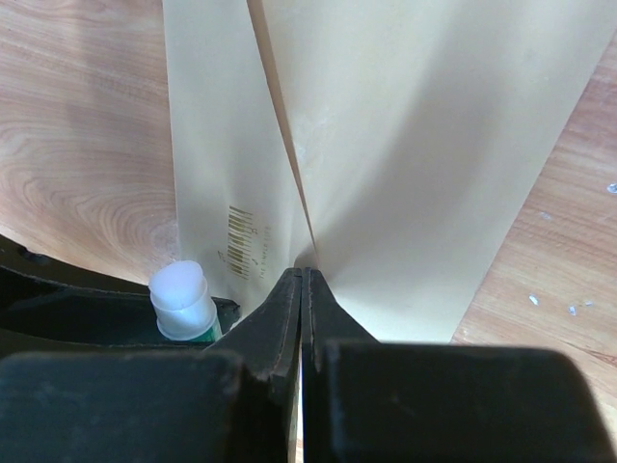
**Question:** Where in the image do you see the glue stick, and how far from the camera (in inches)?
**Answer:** (x=181, y=301), 4.9 in

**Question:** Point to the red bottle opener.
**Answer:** I can't find the red bottle opener in this picture.

